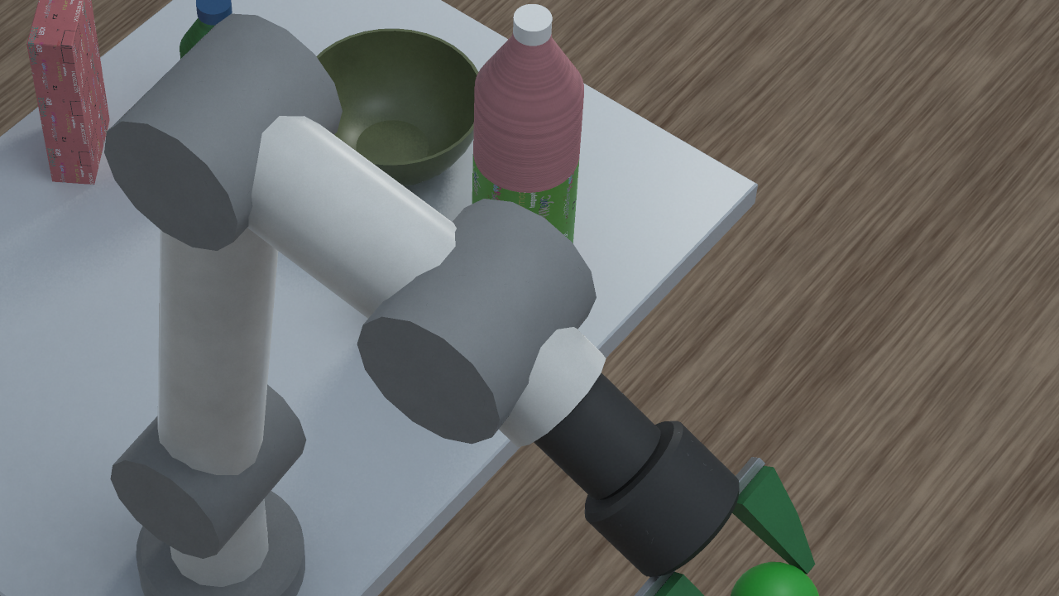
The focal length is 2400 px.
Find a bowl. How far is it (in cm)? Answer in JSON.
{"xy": [403, 100], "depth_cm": 220.9}
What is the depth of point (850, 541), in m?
2.69
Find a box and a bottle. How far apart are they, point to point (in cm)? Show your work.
Box: at (69, 88), depth ≈ 205.1 cm
Bottle: at (529, 123), depth ≈ 189.3 cm
Offset in the image plane ≈ 39.5 cm
Depth offset = 205.1 − 189.3 = 15.8 cm
Total distance = √(offset in the image plane² + depth offset²) = √(39.5² + 15.8²) = 42.5 cm
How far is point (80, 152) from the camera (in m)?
2.12
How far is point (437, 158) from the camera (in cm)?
209.0
